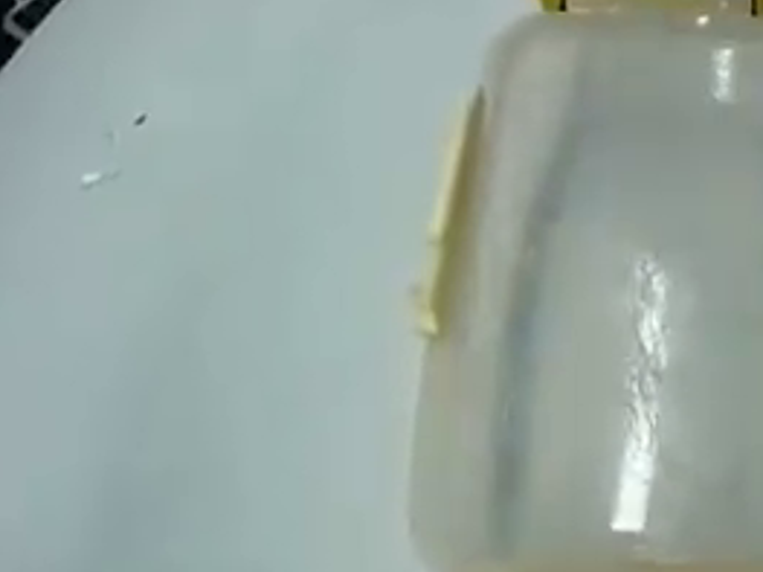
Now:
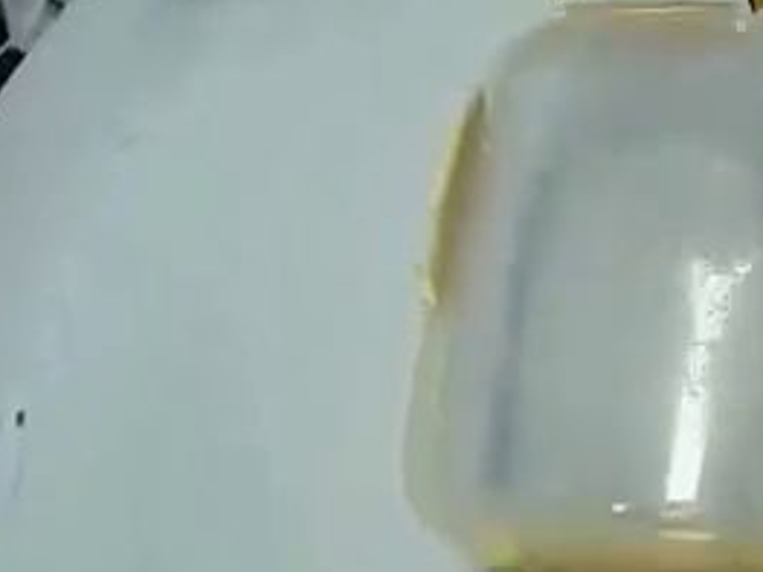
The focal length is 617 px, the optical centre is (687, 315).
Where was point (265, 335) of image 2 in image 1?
[404, 29]
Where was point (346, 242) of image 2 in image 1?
out of view
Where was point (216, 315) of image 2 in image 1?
[358, 27]
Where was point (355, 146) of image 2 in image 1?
out of view
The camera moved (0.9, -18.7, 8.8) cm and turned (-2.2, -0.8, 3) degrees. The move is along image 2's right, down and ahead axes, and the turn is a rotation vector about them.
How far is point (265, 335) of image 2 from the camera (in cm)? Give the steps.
Match in image 1: (404, 29)
Lens distortion: too large to triangulate
Depth by eye ≈ 22.6 cm
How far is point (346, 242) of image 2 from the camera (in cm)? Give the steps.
Match in image 1: out of view, so can't triangulate
Depth by eye ≈ 24.8 cm
